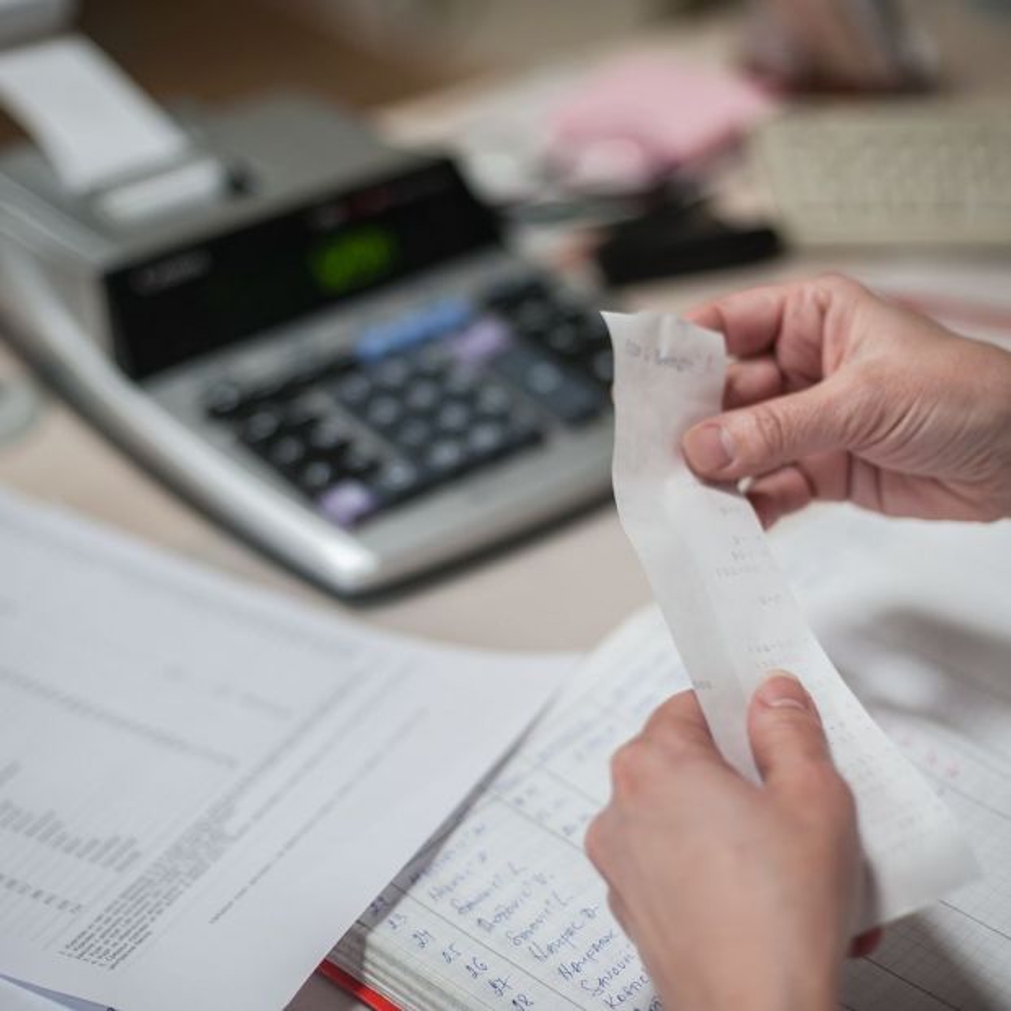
Input: How far is it from the calculator display screen located at 292,266 over to pixel 873,396?
1. 23.4 inches
2. 7.7 inches
3. 16.2 inches
4. 11.2 inches
Output: 4
Input: Tell me the distance between the camera and the calculator display screen.
1. 34.3 inches
2. 68.0 inches
Output: 1
Input: The keyboard key located at 347,503 closer than 40 inches to the lens?
1. Yes
2. No
Output: 1
Input: Which would the camera see as farther away: pixel 109,275 or pixel 873,396?
1. pixel 109,275
2. pixel 873,396
Output: 1
